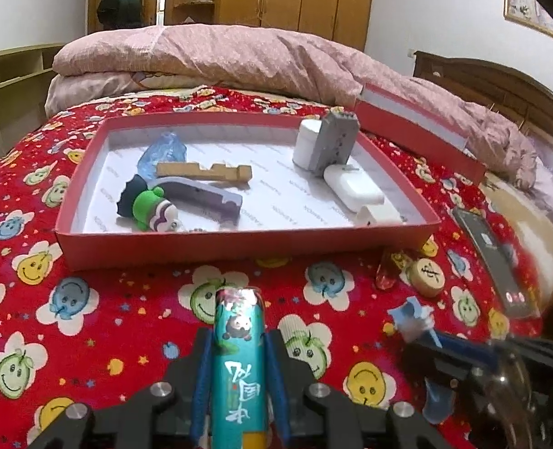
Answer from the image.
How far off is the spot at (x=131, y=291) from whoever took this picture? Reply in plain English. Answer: Around 14 cm.
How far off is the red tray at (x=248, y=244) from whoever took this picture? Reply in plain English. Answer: Around 16 cm.
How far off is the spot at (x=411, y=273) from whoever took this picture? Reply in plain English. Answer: Around 20 cm.
